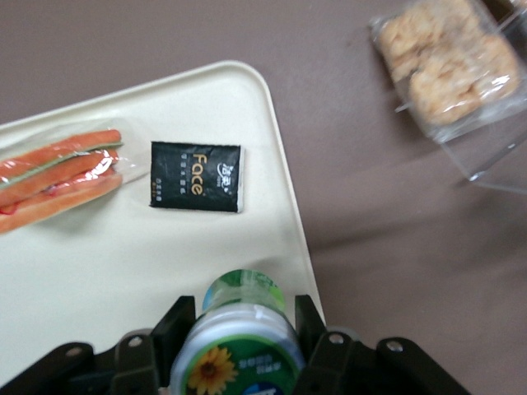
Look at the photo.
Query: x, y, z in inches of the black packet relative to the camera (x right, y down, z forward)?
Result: (-2.3, -0.7, 9.8)
